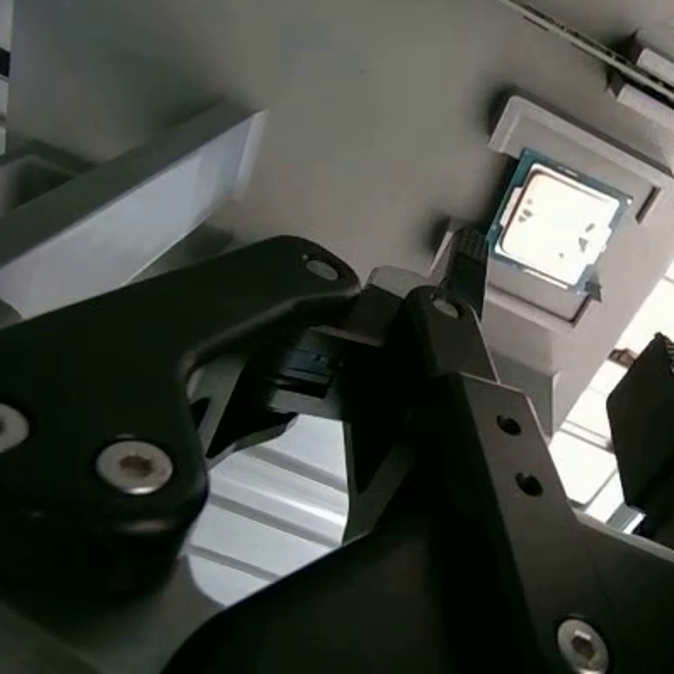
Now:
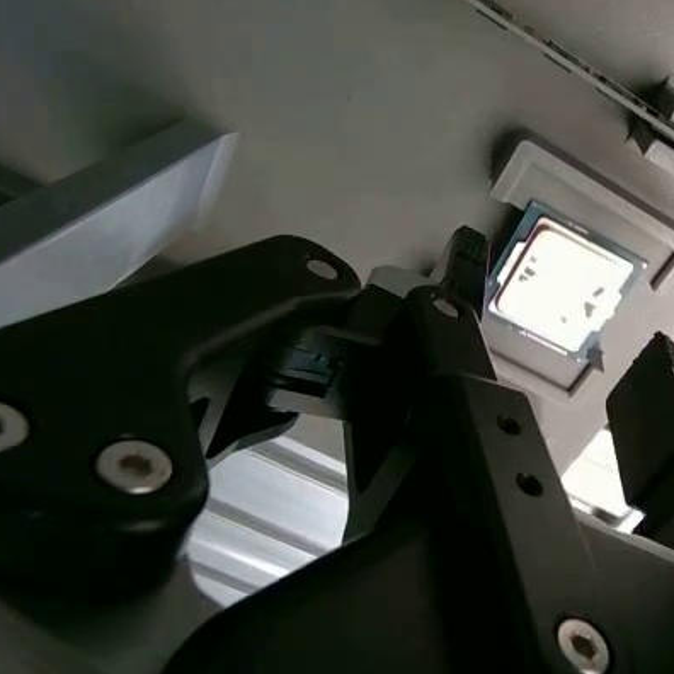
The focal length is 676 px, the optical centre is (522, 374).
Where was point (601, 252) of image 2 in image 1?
[589, 191]
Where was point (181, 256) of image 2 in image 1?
[224, 224]
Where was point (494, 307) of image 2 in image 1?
[499, 248]
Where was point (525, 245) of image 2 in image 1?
[521, 190]
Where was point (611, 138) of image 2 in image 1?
[592, 89]
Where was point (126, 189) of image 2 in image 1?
[180, 156]
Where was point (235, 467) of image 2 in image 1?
hidden
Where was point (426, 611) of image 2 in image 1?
on the gripper
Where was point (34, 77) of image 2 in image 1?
[95, 74]
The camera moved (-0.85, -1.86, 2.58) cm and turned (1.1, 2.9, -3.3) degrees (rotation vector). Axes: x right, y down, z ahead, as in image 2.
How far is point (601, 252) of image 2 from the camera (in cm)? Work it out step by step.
Same point in image 1: (589, 191)
Lens distortion: small
With the camera's turn undone = (589, 191) rotated by (-1.1, -2.9, 3.3) degrees = (564, 209)
Disparity in y = 209 - 252 = -43 px
Pixels from centre = 209 - 374 = -165 px
Depth = (focal length * move down - pixels from centre * move ahead) / disparity = (676 * (-1.86) - (-165) * 2.58) / (-43) = (-1257.36 - (-425.7)) / (-43) = -831.66 / (-43) = 19.3 cm
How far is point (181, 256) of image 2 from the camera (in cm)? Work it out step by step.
Same point in image 1: (224, 224)
Lens distortion: small
With the camera's turn undone = (224, 224) rotated by (-1.1, -2.9, 3.3) degrees = (193, 216)
Disparity in y = 216 - 256 = -40 px
Pixels from centre = 216 - 374 = -158 px
Depth = (focal length * move down - pixels from centre * move ahead) / disparity = (676 * (-1.86) - (-158) * 2.58) / (-40) = (-1257.36 - (-407.64)) / (-40) = -849.72 / (-40) = 21.2 cm
